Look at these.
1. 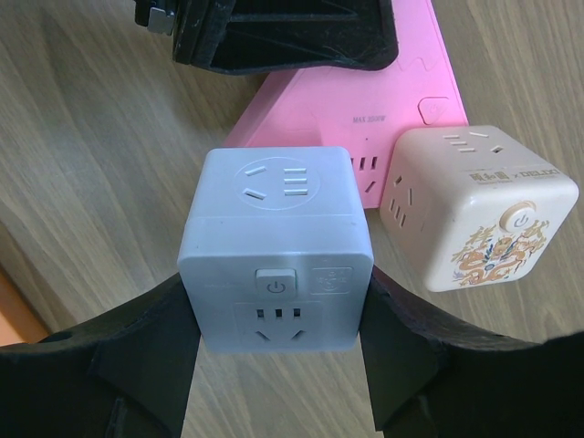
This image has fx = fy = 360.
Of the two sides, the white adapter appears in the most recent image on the right.
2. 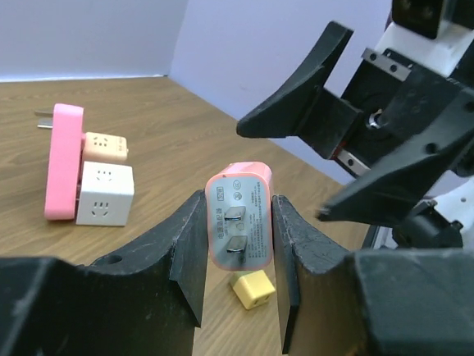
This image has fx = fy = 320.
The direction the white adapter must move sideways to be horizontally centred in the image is right.
